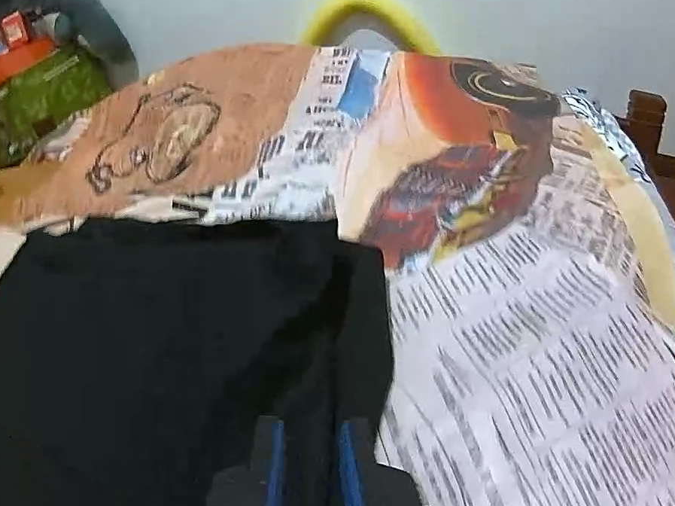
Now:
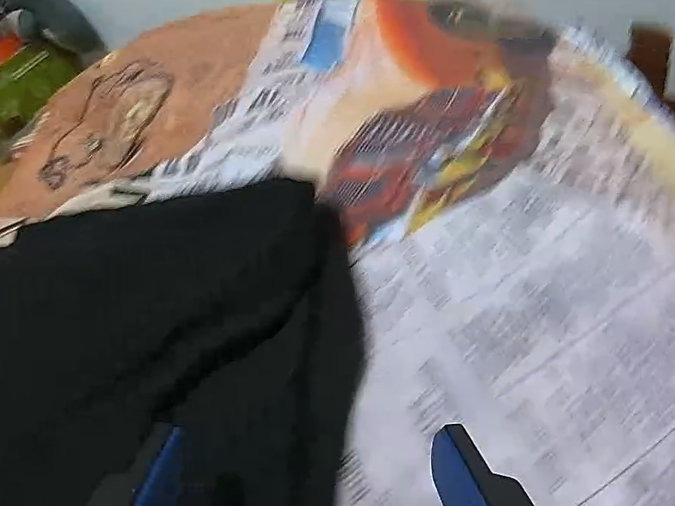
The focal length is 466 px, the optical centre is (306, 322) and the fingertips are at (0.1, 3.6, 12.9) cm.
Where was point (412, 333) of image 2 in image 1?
[430, 347]
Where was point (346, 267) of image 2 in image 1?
[385, 290]
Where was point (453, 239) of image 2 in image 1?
[464, 272]
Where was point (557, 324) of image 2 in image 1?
[534, 341]
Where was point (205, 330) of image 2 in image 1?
[267, 340]
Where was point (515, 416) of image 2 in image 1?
[500, 422]
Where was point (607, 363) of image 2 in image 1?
[570, 377]
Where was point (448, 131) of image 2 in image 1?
[464, 183]
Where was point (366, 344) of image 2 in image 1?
[396, 353]
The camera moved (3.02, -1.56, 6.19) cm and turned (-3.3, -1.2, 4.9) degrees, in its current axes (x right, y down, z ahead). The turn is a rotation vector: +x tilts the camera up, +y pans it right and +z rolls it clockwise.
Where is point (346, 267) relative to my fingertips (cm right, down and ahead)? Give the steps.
In image 1: (385, 290)
Lens distortion: small
Without the rotation = (385, 290) rotated by (3.3, 1.2, -4.9) degrees = (391, 256)
Disparity in x = 391 - 346 = 45 px
Pixels from centre = 391 - 306 = 85 px
Depth = (focal length × move right - pixels from centre × move ahead) / disparity = (466 × 3.02 - 85 × 6.19) / 45 = (1407.32 - 526.15) / 45 = 881.17 / 45 = 19.6 cm
Right of the camera = (x - centre x) × depth / focal length = (346 - 306) × 19.6 / 466 = 1.7 cm
Down from the camera = (y - centre y) × depth / focal length = (267 - 322) × 19.6 / 466 = -2.3 cm
Offset = (right, down, depth) - fingertips = (1.7, -2.3, 19.6) - (0.1, 3.6, 12.9) = (1.6, -5.9, 6.7) cm
Between the fingers? no
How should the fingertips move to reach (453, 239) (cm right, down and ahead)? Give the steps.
In image 1: (464, 272)
Lens distortion: too large to triangulate
Depth by eye ≈ 19.1 cm
Right of the camera ≈ 6.3 cm
Down from the camera ≈ -3.6 cm
Offset = (right, down, depth) - fingertips = (6.3, -3.6, 19.1) - (0.1, 3.6, 12.9) = (6.2, -7.2, 6.2) cm
Between the fingers? no
